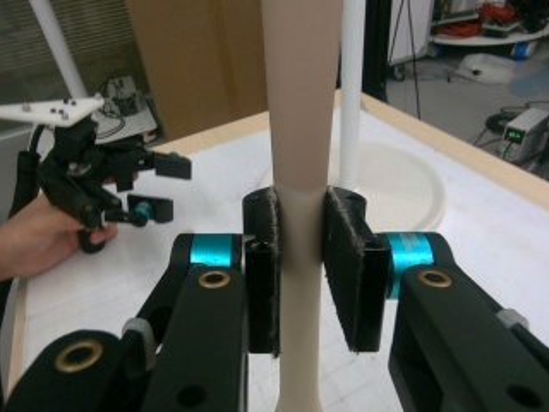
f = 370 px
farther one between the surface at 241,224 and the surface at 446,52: the surface at 446,52
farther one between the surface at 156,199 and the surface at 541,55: the surface at 541,55
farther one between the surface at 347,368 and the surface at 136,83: the surface at 136,83
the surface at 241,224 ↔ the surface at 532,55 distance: 293 centimetres
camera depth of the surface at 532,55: 253 centimetres
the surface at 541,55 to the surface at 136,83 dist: 264 centimetres
